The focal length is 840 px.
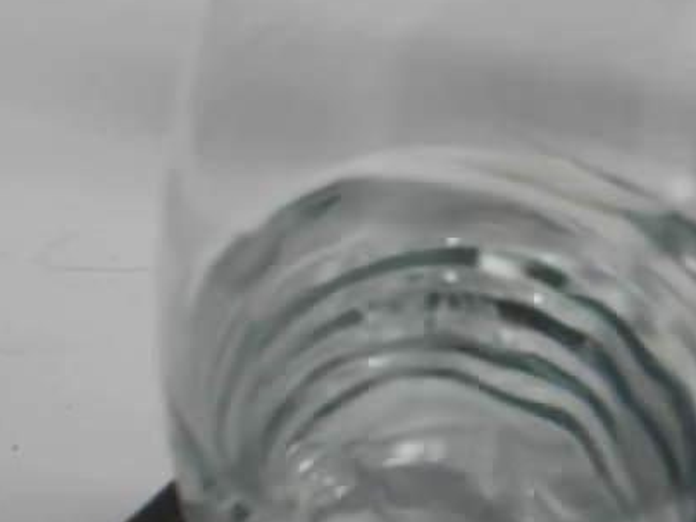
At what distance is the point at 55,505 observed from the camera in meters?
0.191

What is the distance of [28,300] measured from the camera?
244 mm

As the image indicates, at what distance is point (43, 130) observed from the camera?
0.315 metres

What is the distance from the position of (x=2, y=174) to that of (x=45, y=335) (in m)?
0.083

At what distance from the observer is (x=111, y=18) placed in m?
0.388

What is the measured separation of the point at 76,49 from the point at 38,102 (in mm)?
44

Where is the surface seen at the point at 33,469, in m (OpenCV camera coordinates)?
(-0.071, 0.047, 0.198)

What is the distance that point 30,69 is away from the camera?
13.80 inches

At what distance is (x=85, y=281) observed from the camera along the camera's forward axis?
250 millimetres

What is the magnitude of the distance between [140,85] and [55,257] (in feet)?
0.349

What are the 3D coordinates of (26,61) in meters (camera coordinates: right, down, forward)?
(-0.127, -0.079, 0.356)

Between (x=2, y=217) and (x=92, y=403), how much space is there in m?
0.088

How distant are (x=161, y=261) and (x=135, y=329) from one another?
32 mm

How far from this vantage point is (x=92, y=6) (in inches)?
15.67

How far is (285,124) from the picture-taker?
1.037 ft

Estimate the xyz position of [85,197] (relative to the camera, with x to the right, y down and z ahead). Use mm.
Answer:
(-84, -20, 283)

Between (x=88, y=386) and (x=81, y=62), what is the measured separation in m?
0.180

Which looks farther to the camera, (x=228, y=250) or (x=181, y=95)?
(x=181, y=95)

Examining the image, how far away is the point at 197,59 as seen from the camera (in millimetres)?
356
